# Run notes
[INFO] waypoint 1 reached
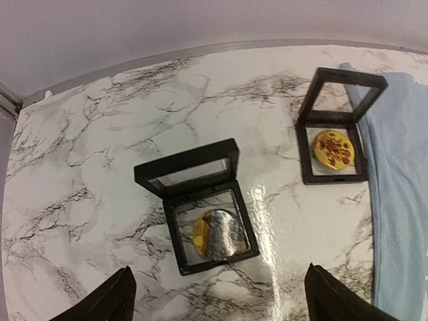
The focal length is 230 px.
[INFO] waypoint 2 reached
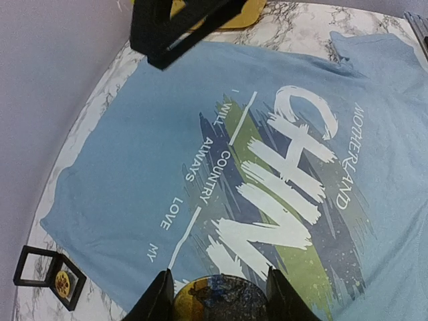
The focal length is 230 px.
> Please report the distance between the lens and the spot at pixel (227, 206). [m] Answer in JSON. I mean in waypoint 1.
{"estimate_m": 0.195}
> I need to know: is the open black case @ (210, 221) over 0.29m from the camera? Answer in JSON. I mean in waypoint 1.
{"estimate": false}
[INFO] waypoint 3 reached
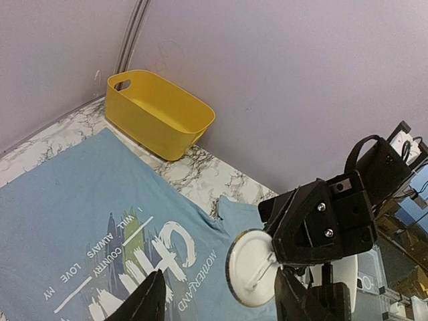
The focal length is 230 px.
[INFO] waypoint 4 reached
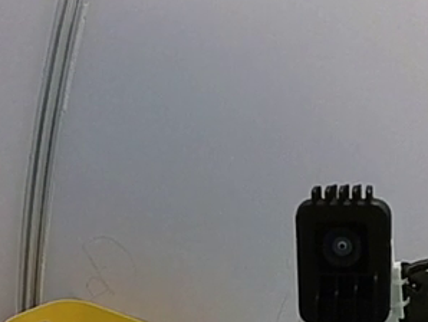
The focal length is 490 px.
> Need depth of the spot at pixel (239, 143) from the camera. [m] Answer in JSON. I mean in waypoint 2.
{"estimate_m": 0.295}
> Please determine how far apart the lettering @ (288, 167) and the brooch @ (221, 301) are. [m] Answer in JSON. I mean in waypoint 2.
{"estimate_m": 0.210}
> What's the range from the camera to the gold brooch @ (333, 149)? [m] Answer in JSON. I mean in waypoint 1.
{"estimate_m": 0.198}
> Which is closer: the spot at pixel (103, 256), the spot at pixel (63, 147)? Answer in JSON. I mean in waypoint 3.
{"estimate": "spot at pixel (103, 256)"}
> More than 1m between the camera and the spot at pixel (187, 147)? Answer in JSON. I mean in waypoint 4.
{"estimate": false}
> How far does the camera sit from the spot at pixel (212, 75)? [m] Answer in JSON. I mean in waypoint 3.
{"estimate_m": 0.642}
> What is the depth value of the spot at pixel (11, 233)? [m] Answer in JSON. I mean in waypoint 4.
{"estimate_m": 0.786}
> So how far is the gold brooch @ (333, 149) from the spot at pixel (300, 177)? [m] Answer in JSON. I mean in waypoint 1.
{"estimate_m": 0.044}
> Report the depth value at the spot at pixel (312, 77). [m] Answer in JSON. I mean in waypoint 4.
{"estimate_m": 0.682}
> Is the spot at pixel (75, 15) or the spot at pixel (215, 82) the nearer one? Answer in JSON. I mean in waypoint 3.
{"estimate": "spot at pixel (75, 15)"}
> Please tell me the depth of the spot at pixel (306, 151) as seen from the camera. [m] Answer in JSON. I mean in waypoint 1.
{"estimate_m": 0.206}
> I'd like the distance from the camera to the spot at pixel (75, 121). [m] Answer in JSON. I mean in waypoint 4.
{"estimate_m": 0.814}
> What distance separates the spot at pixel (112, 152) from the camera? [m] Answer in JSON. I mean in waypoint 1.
{"estimate_m": 0.227}
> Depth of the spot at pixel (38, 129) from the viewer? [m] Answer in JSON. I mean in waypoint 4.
{"estimate_m": 0.806}
